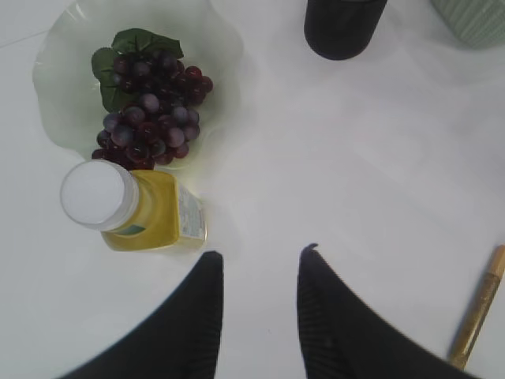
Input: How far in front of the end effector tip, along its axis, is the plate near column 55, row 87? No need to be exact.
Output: Close to 32 cm.
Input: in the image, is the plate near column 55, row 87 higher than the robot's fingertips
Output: Yes.
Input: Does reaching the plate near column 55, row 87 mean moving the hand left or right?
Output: Confirmed: left.
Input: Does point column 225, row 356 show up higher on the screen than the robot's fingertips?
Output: No.
